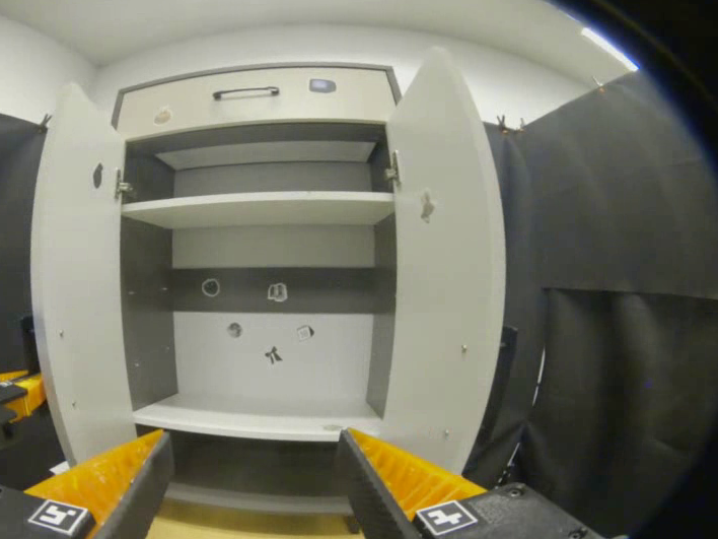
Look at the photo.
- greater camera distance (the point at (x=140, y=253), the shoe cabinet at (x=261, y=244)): the shoe cabinet at (x=261, y=244)
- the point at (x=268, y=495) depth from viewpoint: 494 mm
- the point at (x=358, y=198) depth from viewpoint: 469 mm
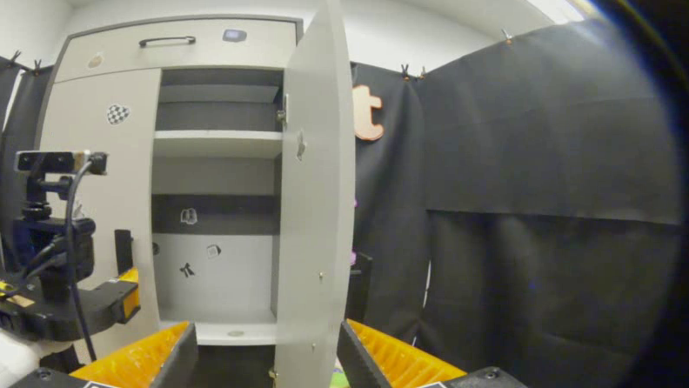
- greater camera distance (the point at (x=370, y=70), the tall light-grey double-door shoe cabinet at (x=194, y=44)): the point at (x=370, y=70)
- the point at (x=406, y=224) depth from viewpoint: 1216 mm
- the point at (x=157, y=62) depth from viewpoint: 385 mm
